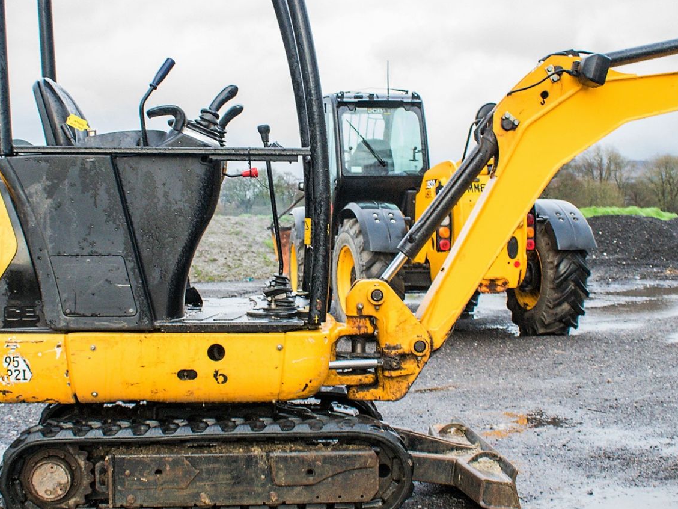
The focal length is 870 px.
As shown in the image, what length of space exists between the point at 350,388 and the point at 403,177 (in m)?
6.07

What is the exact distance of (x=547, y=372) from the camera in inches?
294

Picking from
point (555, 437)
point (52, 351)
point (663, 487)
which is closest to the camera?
point (52, 351)

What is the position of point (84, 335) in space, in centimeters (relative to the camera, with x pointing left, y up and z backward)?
(109, -34, -380)

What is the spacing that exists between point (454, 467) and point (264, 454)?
96 centimetres

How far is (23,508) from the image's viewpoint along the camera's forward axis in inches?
155

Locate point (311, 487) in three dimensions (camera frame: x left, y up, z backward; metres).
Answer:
(0.12, -1.03, -3.94)

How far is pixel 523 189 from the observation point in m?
4.40

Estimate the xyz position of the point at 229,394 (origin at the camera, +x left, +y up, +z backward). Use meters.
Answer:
(0.48, -0.62, -3.92)

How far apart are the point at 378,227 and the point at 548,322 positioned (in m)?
2.24

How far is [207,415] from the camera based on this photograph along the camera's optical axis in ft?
13.7

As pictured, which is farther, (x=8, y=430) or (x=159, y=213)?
(x=8, y=430)

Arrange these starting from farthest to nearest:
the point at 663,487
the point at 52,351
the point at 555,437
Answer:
1. the point at 555,437
2. the point at 663,487
3. the point at 52,351

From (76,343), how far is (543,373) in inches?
183

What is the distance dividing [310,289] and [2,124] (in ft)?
4.96

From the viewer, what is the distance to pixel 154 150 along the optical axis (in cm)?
380

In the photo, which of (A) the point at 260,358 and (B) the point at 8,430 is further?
(B) the point at 8,430

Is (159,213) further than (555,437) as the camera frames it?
No

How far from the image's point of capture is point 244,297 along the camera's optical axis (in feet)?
17.2

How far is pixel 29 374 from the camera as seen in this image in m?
3.81

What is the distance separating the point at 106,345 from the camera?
381cm

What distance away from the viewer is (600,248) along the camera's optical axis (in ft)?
67.9

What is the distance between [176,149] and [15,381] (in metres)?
1.20
